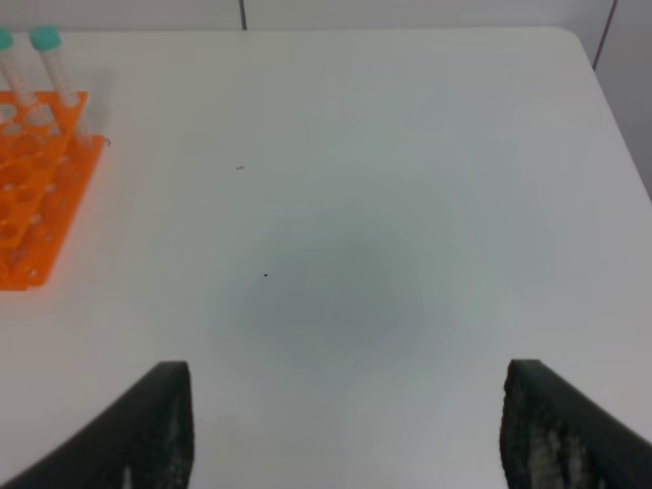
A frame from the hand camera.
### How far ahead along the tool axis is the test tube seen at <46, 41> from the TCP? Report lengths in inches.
15.2 inches

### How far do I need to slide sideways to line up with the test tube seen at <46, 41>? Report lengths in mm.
Left 210 millimeters

